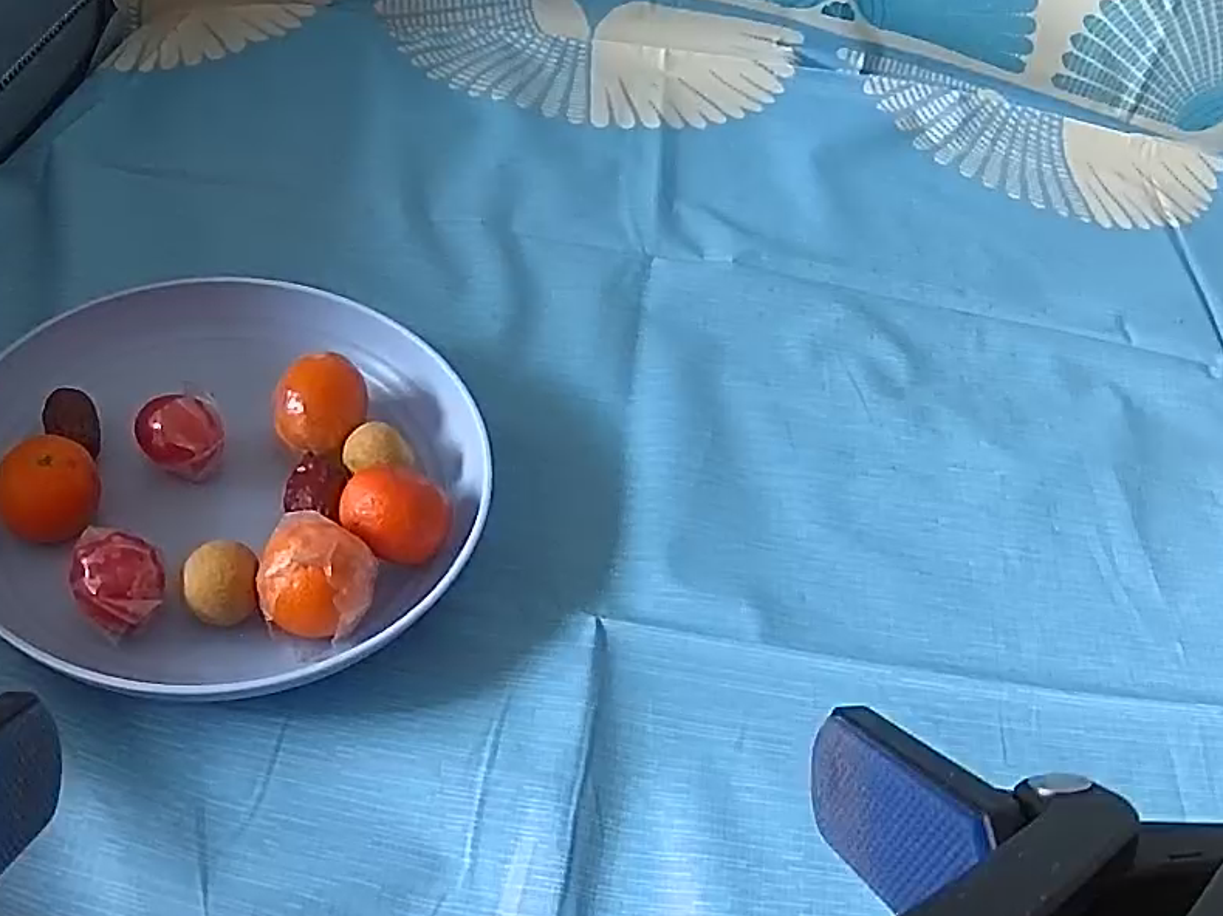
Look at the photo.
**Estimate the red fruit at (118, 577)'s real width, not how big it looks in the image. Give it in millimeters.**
about 34 millimeters

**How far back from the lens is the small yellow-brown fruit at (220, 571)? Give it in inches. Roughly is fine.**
about 14 inches

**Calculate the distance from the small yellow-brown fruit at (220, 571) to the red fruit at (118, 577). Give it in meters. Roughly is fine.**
about 0.03 meters

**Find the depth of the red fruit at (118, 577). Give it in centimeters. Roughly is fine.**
about 36 centimeters

